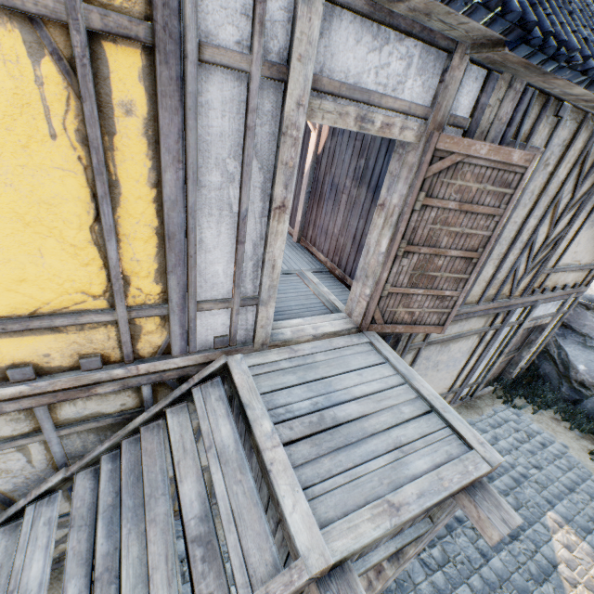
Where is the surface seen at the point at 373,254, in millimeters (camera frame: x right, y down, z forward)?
(863, -476, 3346)

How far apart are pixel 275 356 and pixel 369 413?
1.05 meters

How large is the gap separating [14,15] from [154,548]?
313 cm

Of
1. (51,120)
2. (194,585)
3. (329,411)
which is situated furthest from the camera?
(329,411)

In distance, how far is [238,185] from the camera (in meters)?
2.21

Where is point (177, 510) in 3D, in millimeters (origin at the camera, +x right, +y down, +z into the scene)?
(-1683, 3006, 4191)

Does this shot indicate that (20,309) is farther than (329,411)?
No

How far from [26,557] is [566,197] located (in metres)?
7.32

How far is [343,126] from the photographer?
7.54 ft

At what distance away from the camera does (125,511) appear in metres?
2.31

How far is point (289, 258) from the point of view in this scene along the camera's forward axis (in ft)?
17.9

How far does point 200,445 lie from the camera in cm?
362

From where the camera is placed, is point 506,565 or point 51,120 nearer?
point 51,120

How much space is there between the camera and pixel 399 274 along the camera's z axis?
331cm

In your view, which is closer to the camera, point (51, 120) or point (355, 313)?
point (51, 120)

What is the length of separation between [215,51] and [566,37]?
95.3 inches

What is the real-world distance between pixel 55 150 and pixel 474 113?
10.9 feet

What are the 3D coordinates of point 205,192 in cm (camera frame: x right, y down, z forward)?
(-66, -75, 214)

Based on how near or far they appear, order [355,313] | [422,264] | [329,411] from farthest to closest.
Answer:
[355,313] → [422,264] → [329,411]

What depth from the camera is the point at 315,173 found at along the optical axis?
550 centimetres

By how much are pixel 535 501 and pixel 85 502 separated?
7.09 m

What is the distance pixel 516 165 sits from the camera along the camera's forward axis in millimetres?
2873

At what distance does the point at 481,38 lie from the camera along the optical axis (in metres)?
2.03
